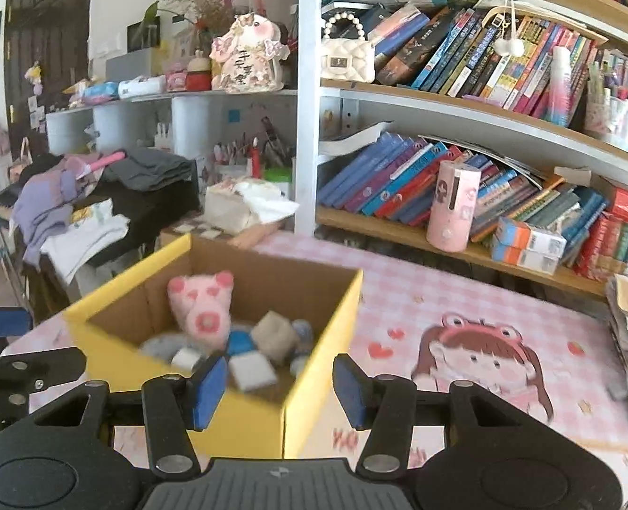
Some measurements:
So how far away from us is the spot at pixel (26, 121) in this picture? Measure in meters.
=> The spot at pixel (26, 121) sits about 1.535 m away.
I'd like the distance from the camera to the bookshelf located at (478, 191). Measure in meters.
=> Around 0.652 m.
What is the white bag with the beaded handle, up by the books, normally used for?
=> Carrying small personal items
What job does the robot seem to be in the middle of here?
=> It seems to be putting small items into a yellow box or taking them out of it.
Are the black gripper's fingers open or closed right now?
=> The gripper is open, with a wide gap between its two fingers.
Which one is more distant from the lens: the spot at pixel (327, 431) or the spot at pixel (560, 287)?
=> The more distant is the spot at pixel (560, 287).
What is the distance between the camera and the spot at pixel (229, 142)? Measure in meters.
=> 1.047 m from the camera.
